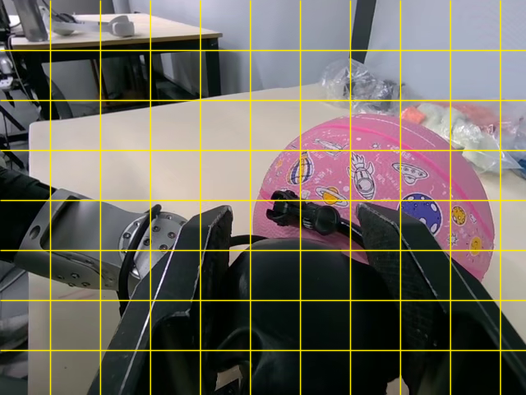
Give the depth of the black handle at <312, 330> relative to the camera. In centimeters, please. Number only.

6.2

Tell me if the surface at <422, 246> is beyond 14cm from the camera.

No

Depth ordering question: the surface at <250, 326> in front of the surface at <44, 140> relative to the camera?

Yes

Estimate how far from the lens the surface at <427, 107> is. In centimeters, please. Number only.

62.0

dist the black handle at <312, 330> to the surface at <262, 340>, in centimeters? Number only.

1.0

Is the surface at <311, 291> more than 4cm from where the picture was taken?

Yes

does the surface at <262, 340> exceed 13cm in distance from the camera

No

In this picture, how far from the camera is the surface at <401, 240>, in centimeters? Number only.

6.9

